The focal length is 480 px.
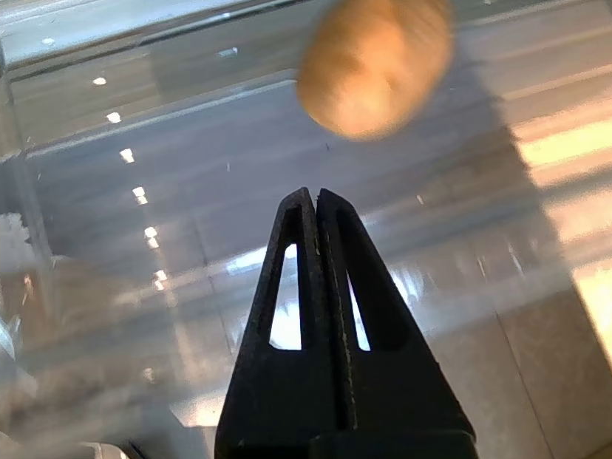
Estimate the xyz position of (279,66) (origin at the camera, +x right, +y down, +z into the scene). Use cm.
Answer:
(-2.1, -12.0, 34.8)

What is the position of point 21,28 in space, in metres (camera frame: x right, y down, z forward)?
(-0.186, -0.131, 0.295)

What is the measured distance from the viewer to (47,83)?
0.328 metres

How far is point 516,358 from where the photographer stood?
3.456ft

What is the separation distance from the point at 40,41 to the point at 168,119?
0.098m

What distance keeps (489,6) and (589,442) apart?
102.5cm

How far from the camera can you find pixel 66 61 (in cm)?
32.8

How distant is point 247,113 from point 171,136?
5.7cm

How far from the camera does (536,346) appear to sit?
1058mm

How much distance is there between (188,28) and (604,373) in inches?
43.32

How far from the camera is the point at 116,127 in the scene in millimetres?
331

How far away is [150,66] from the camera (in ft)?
1.112

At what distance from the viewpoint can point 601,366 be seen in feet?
3.448

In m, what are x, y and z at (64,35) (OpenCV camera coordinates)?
(-0.165, -0.133, 0.311)

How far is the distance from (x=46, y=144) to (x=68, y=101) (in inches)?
1.36

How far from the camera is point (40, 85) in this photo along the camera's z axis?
327mm

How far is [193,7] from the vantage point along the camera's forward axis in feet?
1.070

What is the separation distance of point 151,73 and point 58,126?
7.6 cm
